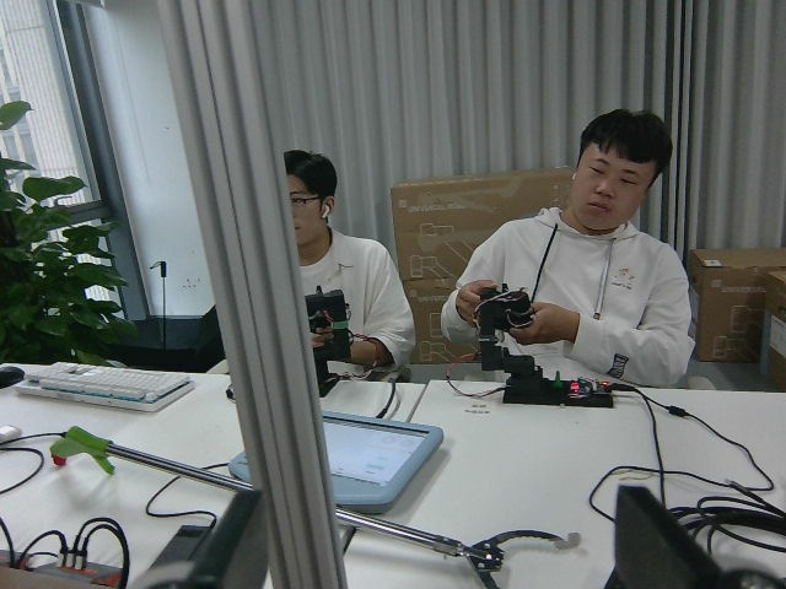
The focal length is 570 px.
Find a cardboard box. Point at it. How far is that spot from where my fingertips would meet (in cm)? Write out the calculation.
Where the fingertips would meet: at (437, 499), depth ~ 16.0 cm
Cardboard box: at (727, 276), depth ~ 262.3 cm
Ahead = object depth - fingertip depth = 262.3 - 16.0 = 246.3 cm
Right of the fingertips ~ 151.6 cm
Down from the fingertips ~ -14.0 cm
Total distance = sqrt(ahead**2 + right**2 + down**2) = sqrt(246.3**2 + 151.6**2 + (-14.0)**2) = 289.6 cm
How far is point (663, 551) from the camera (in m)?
0.117
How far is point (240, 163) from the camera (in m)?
0.388
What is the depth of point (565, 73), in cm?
295.9
